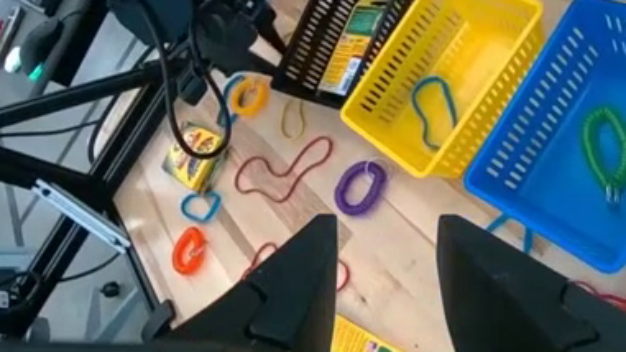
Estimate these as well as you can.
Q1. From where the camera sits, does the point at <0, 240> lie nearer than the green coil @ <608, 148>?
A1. no

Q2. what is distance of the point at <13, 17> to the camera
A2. The range from the camera to the point at <13, 17> is 121.6 cm.

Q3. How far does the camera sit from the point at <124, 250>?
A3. Relative to the camera, the point at <124, 250> sits at a depth of 73.5 cm.

